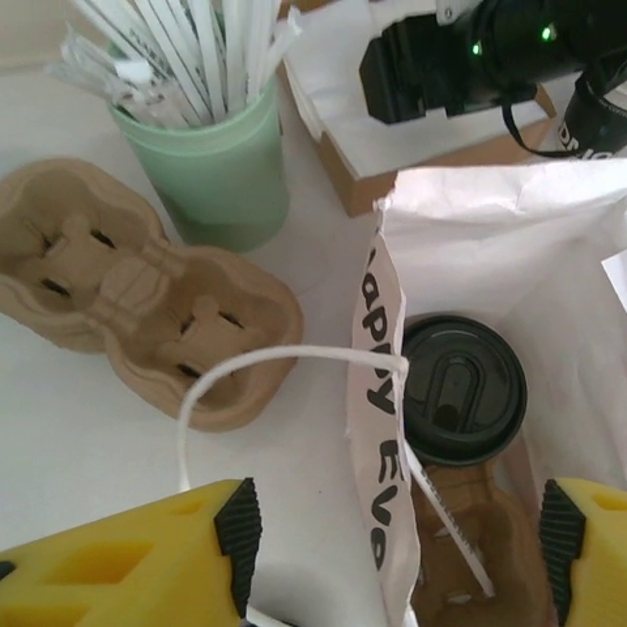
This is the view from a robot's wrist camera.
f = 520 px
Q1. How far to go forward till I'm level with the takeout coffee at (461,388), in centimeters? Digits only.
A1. 18

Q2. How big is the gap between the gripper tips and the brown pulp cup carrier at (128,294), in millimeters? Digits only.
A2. 281

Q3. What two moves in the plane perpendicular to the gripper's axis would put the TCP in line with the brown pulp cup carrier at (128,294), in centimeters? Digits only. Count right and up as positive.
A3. [-17, -6]

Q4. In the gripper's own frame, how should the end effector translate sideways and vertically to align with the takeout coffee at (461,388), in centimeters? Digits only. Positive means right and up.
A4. [+4, -9]

